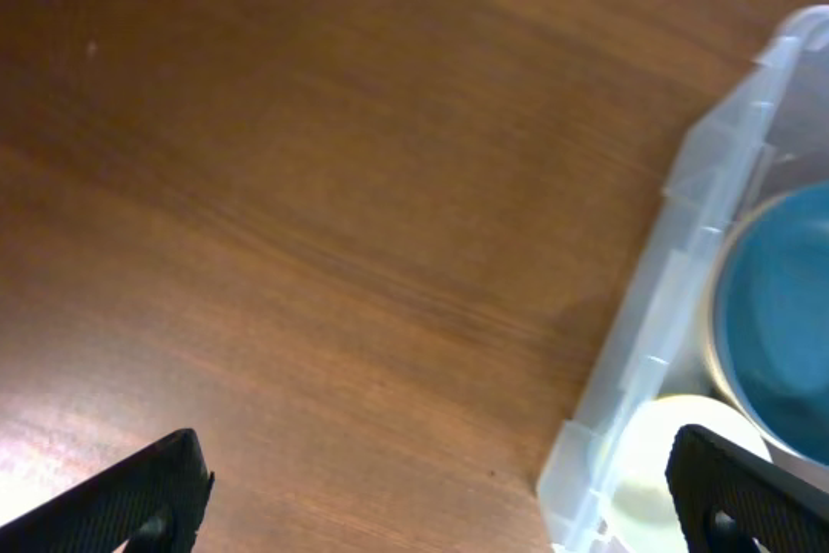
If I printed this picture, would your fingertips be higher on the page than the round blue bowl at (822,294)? No.
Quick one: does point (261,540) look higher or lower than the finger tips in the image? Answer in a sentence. In the image, point (261,540) appears lower than the finger tips.
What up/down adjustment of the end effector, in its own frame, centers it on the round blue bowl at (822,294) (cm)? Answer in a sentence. The gripper's vertical error to the round blue bowl at (822,294), expressed in its own frame, is 11.1 centimetres down.
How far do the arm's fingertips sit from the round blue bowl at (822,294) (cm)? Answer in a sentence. The round blue bowl at (822,294) is located 42.1 centimetres from the end effector's fingertips.
